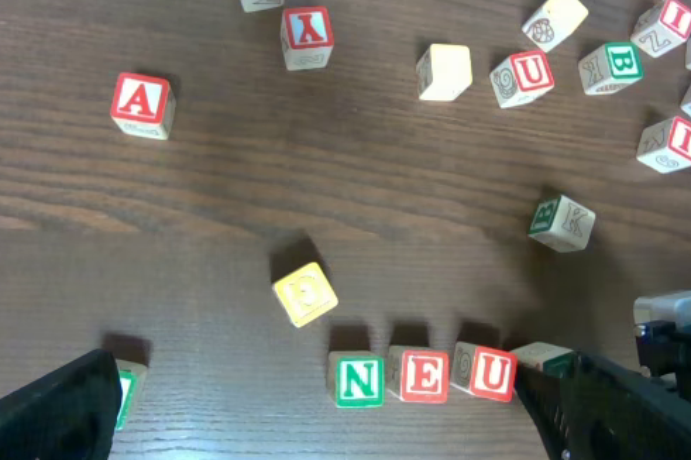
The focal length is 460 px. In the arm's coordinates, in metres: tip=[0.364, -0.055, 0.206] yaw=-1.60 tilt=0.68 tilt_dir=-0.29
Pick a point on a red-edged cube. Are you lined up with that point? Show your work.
Red-edged cube: pixel (416, 381)
Going straight down, the gripper lands at: (266, 327)
Gap right in the picture ~ 0.091 m
Gap up in the picture ~ -0.030 m
Picture right, in the arm's axes = (cos(yaw), sin(yaw)) = (cos(-1.60), sin(-1.60)) = (-0.029, -1.000)
Picture up, in the arm's axes = (-sin(yaw), cos(yaw)) = (1.000, -0.029)
Move = gap right * picture right + gap up * picture up = 0.091 * (-0.029, -1.000) + (-0.030) * (1.000, -0.029) = (-0.033, -0.090) m
New position = tip + move = (0.364, -0.055) + (-0.033, -0.090) = (0.331, -0.145) m
Length of the move = sqrt((-0.033)**2 + (-0.090)**2) = 0.096 m
Lined up (within 0.02 m)? 0.096 >= 0.02, so no
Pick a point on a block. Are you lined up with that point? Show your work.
Block: pixel (144, 103)
Going straight down, the gripper lands at: (266, 327)
Gap right in the picture ~ -0.082 m
Gap up in the picture ~ 0.134 m
Picture right, in the arm's axes = (cos(yaw), sin(yaw)) = (cos(-1.60), sin(-1.60)) = (-0.029, -1.000)
Picture up, in the arm's axes = (-sin(yaw), cos(yaw)) = (1.000, -0.029)
Move = gap right * picture right + gap up * picture up = -0.082 * (-0.029, -1.000) + 0.134 * (1.000, -0.029) = (0.136, 0.078) m
New position = tip + move = (0.364, -0.055) + (0.136, 0.078) = (0.500, 0.023) m
Length of the move = sqrt(0.136**2 + 0.078**2) = 0.157 m
Lined up (within 0.02 m)? 0.157 >= 0.02, so no
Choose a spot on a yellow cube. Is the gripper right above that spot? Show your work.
Yellow cube: pixel (444, 64)
Going straight down, the gripper lands at: (266, 327)
Gap right in the picture ~ 0.113 m
Gap up in the picture ~ 0.182 m
Picture right, in the arm's axes = (cos(yaw), sin(yaw)) = (cos(-1.60), sin(-1.60)) = (-0.029, -1.000)
Picture up, in the arm's axes = (-sin(yaw), cos(yaw)) = (1.000, -0.029)
Move = gap right * picture right + gap up * picture up = 0.113 * (-0.029, -1.000) + 0.182 * (1.000, -0.029) = (0.179, -0.118) m
New position = tip + move = (0.364, -0.055) + (0.179, -0.118) = (0.543, -0.173) m
Length of the move = sqrt(0.179**2 + (-0.118)**2) = 0.214 m
Lined up (within 0.02 m)? 0.214 >= 0.02, so no
